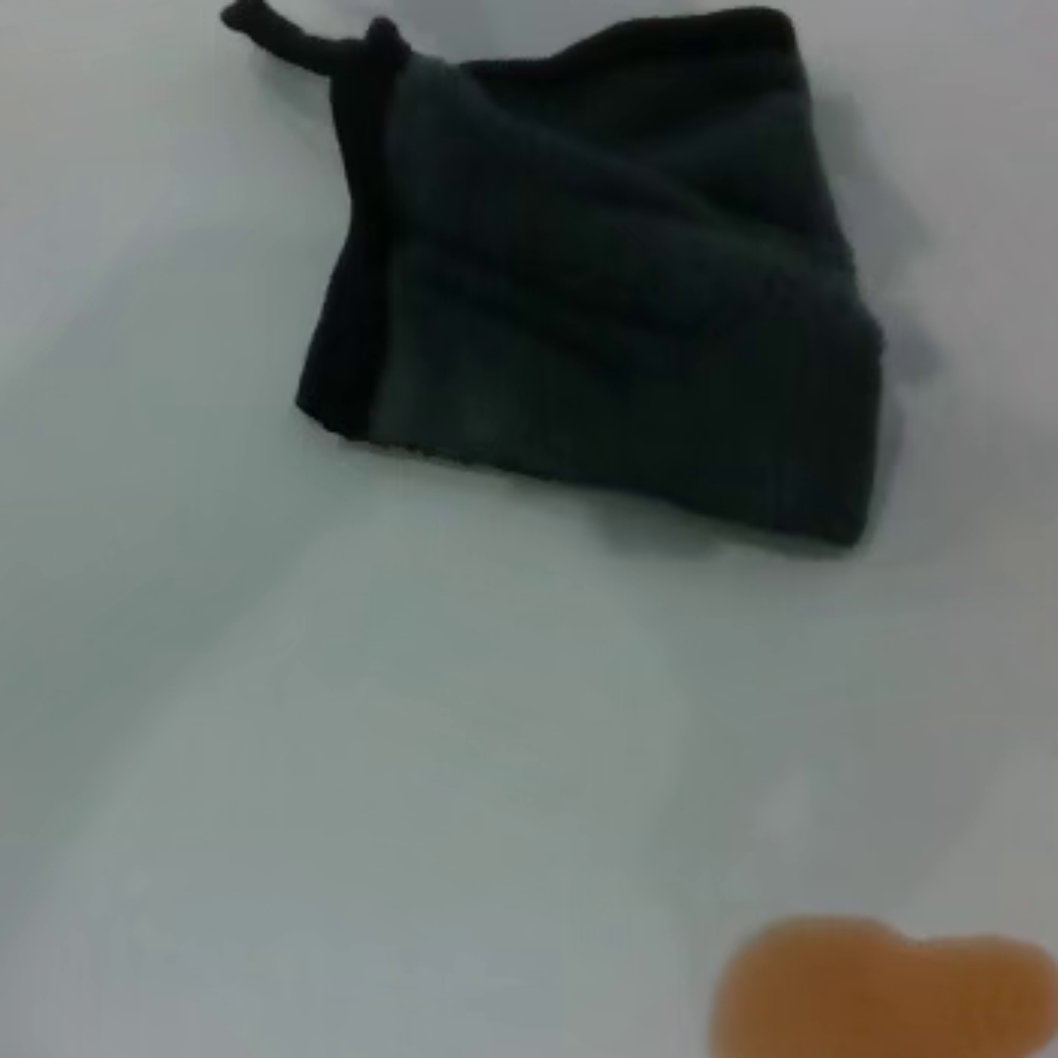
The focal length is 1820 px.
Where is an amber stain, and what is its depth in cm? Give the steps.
Location: (884, 1020)
Edge pixels: (716, 1005), (1049, 1038)
Apparent span = √((1049 - 716)² + (1038 - 1005)²) = 335 px
True span ≈ 4.8 cm
Depth = focal length · true span / apparent span = 1820 · 4.8 / 335 = 26.1 cm
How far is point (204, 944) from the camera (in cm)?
29.4
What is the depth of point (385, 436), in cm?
33.0
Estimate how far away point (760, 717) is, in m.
0.301
